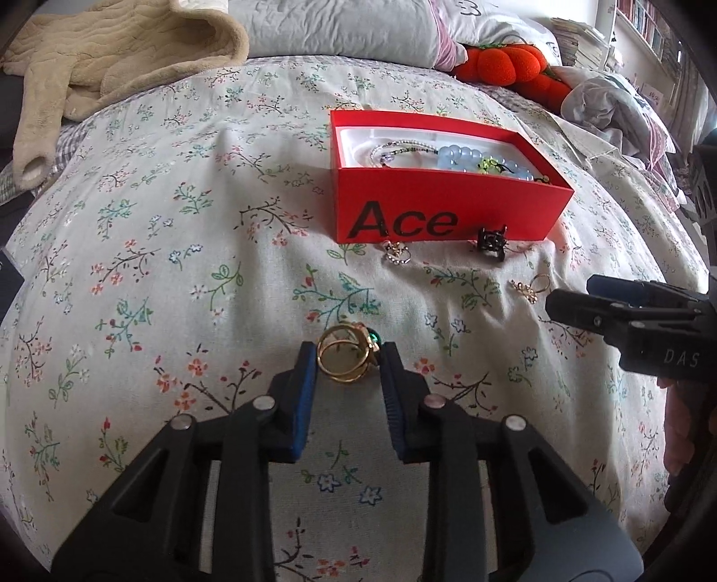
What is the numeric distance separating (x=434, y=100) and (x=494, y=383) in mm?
446

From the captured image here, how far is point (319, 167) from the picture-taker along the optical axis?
22.1 cm

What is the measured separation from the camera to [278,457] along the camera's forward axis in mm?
63

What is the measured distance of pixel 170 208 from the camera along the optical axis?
183 millimetres

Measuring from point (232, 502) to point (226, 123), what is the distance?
0.382 meters

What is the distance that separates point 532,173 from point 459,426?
213mm

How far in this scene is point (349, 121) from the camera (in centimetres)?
19.1

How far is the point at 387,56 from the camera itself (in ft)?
1.811

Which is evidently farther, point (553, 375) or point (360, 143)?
point (360, 143)

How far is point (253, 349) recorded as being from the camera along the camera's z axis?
0.131 meters

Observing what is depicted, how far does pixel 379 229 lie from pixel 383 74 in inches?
15.34

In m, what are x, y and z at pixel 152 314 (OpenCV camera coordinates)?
(-0.112, 0.018, 0.130)

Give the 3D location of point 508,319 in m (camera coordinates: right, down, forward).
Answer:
(0.095, 0.022, 0.140)

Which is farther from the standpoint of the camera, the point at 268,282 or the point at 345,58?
the point at 345,58

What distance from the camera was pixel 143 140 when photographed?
0.921ft

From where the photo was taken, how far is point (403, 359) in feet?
0.441

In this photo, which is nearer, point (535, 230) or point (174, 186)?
point (535, 230)
